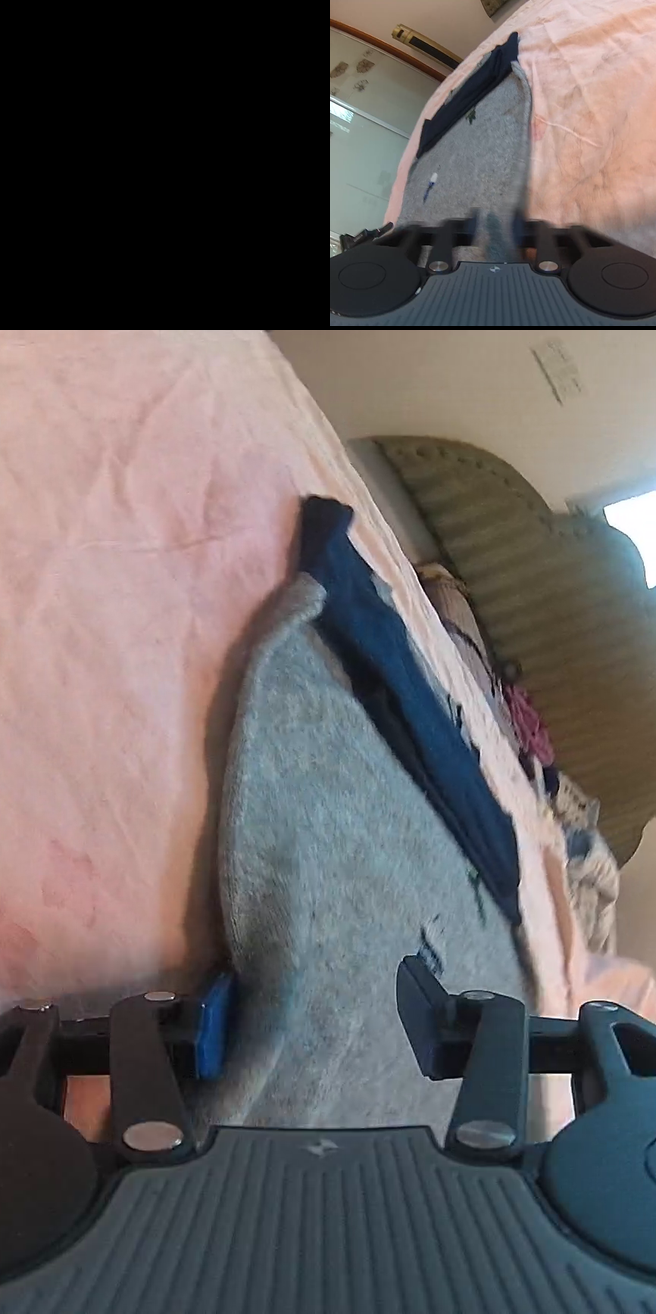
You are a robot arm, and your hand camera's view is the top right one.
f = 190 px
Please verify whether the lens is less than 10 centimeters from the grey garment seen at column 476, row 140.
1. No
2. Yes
1

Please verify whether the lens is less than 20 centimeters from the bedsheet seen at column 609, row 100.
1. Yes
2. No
1

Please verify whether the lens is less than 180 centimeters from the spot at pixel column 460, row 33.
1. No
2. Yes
2

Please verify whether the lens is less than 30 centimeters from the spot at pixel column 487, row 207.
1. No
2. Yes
2

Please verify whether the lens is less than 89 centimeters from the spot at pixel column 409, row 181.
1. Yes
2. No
1

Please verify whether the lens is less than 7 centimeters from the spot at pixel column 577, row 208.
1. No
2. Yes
1

